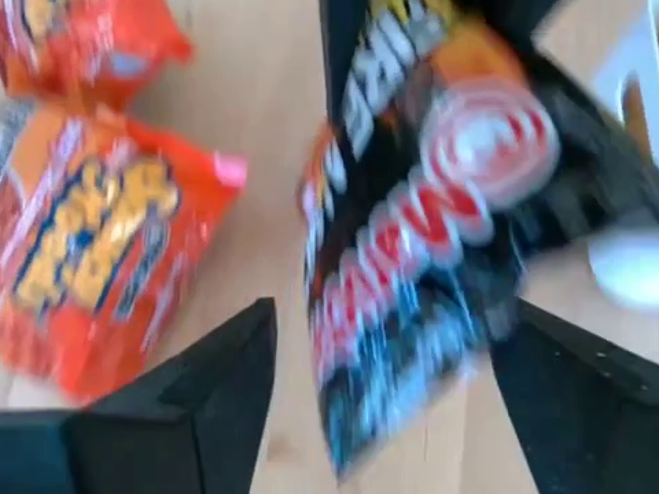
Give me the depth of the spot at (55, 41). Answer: Its depth is about 20.4 cm.
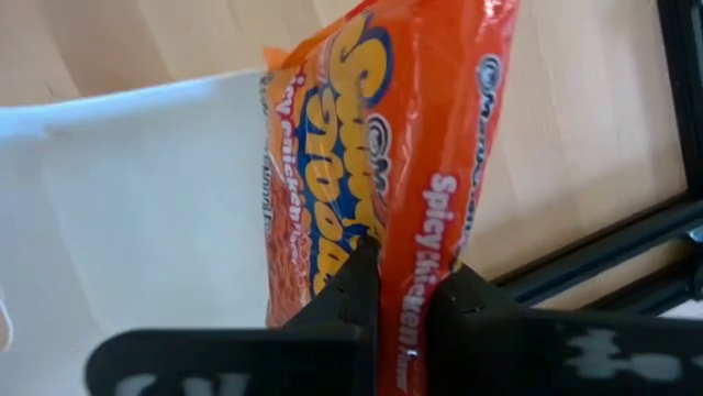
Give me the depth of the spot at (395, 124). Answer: Its depth is about 6.8 cm.
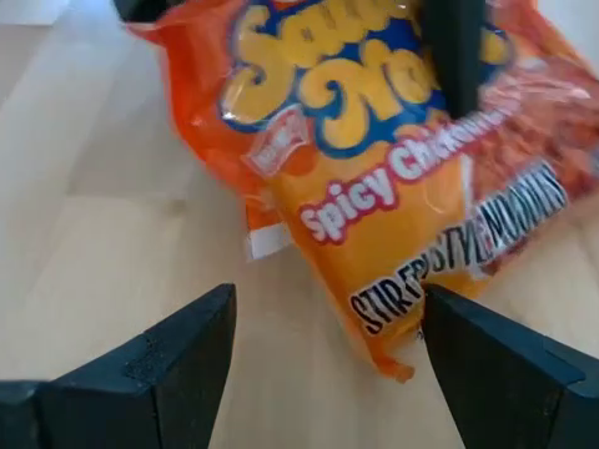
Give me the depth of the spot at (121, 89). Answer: Its depth is about 18.4 cm.
